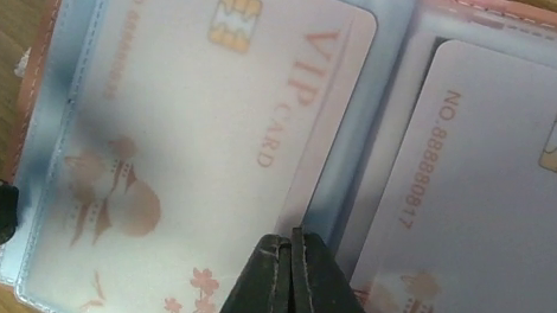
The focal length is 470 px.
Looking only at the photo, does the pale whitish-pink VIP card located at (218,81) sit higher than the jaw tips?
yes
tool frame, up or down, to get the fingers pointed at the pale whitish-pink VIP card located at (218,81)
up
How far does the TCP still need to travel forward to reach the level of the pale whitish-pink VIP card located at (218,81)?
1.4 centimetres
